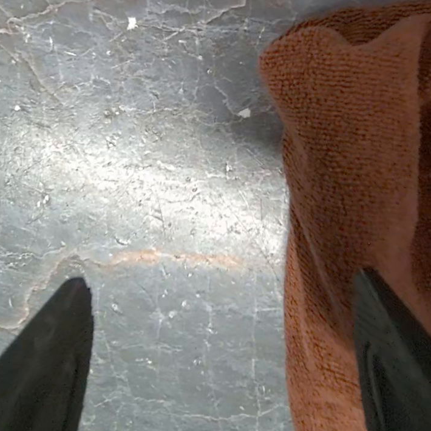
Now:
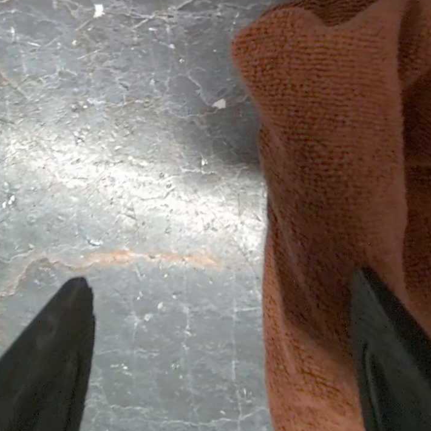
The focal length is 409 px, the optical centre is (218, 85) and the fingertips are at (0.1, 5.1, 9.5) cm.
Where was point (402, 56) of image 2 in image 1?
[422, 75]
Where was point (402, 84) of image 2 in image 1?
[422, 101]
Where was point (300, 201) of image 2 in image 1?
[316, 206]
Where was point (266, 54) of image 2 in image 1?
[293, 69]
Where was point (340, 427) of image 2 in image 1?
[357, 422]
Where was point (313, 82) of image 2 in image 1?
[337, 97]
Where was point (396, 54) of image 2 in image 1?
[416, 73]
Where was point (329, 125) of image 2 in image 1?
[350, 138]
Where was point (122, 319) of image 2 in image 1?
[148, 315]
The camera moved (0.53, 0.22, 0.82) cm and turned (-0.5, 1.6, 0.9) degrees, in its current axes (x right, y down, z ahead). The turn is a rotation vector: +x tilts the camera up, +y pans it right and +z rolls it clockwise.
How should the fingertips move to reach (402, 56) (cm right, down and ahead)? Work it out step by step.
Same point in image 1: (422, 75)
Lens distortion: small, but non-square pixels can throw off triangulation
Estimated depth ≈ 10.7 cm
Right of the camera = (x − centre x) × depth ÷ focal length = (402 − 218) × 10.7 ÷ 409 = 4.8 cm
Down from the camera = (y − centre y) × depth ÷ focal length = (56 − 85) × 10.7 ÷ 409 = -0.8 cm
Offset = (right, down, depth) − fingertips = (4.8, -0.8, 10.7) − (0.1, 5.1, 9.5) = (4.7, -5.9, 1.2) cm
Between the fingers? no
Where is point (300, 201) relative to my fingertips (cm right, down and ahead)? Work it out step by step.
Same point in image 1: (316, 206)
Lens distortion: small
With the camera's turn undone = (316, 206) rotated by (0.5, -1.6, -0.9) degrees = (306, 200)
Parallax in x = 306 − 300 = 6 px, too small to triangulate
Estimated depth ≈ 10.2 cm
Right of the camera ≈ 2.1 cm
Down from the camera ≈ 2.7 cm
Offset = (right, down, depth) − fingertips = (2.1, 2.7, 10.2) − (0.1, 5.1, 9.5) = (2.0, -2.4, 0.7) cm
Between the fingers? no
